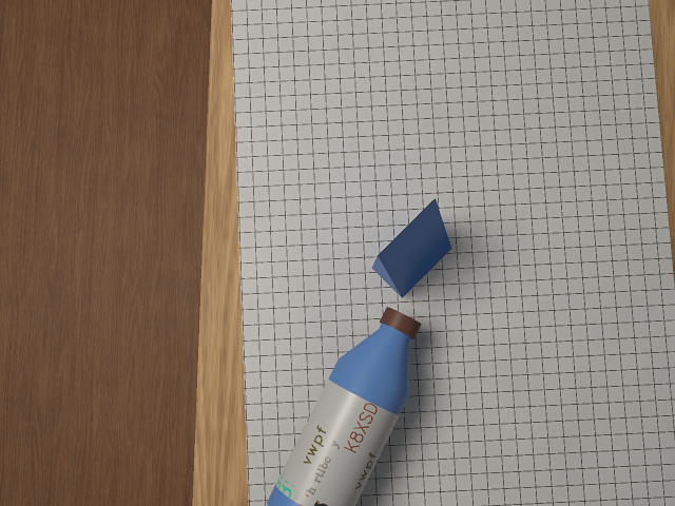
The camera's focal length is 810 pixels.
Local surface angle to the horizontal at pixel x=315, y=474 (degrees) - 15°
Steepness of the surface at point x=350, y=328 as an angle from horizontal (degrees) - 0°
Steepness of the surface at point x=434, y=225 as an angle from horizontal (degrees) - 70°
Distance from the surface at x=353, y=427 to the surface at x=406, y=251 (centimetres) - 13.4 centimeters
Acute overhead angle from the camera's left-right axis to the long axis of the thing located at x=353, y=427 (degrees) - 63°
